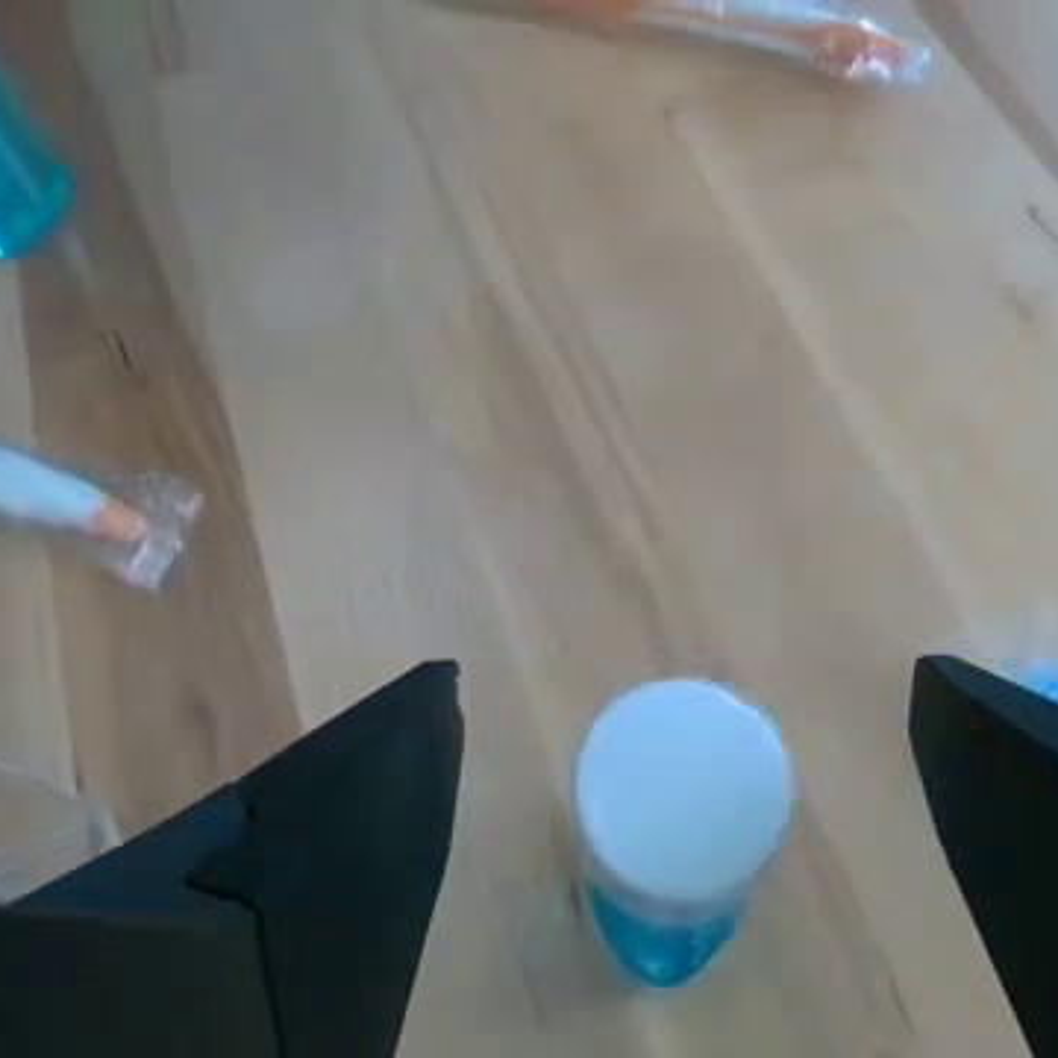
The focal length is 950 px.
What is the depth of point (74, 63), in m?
0.281
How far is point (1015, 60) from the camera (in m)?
0.275
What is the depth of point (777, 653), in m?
0.195
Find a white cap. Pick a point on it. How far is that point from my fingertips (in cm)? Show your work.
Where the fingertips would meet: at (704, 689), depth ≈ 10.9 cm
White cap: at (683, 774), depth ≈ 9.5 cm
Forward = object depth - fingertip depth = 9.5 - 10.9 = -1.4 cm
Right of the fingertips ≈ -0.3 cm
Down from the fingertips ≈ 0.6 cm
Total distance = √(forward² + right² + down²) = √((-1.4)² + (-0.3)² + 0.6²) = 1.6 cm
